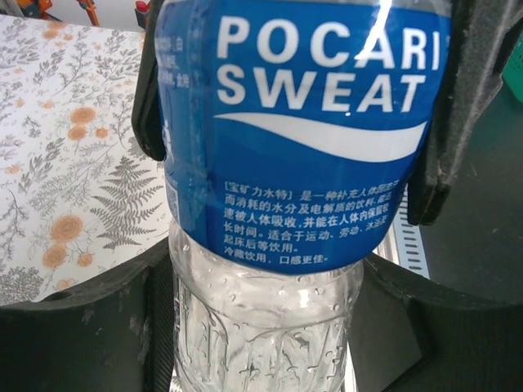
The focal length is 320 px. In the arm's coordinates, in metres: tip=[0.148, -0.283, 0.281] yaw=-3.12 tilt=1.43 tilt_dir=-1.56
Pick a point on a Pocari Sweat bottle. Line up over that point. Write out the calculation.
Pocari Sweat bottle: at (298, 101)
Going straight down, the gripper lands at: (248, 333)
Offset right in the picture ≈ 0.000 m
Offset up in the picture ≈ -0.024 m (measured in the arm's xy plane; from this camera angle, the point appears above the landing spot)
Picture right, in the arm's axes = (cos(yaw), sin(yaw)) = (cos(-3.12), sin(-3.12)) = (-1.000, -0.022)
Picture up, in the arm's axes = (-sin(yaw), cos(yaw)) = (0.022, -1.000)
Move = offset right × picture right + offset up × picture up = 0.000 × (-1.000, -0.022) + (-0.024) × (0.022, -1.000) = (-0.001, 0.024) m
Goal = tip + move = (0.148, -0.283) + (-0.001, 0.024) = (0.147, -0.259) m
Distance to move = √((-0.001)² + 0.024²) = 0.024 m
Lined up before the move (within 0.02 m)? 0.024 ≥ 0.02, so no
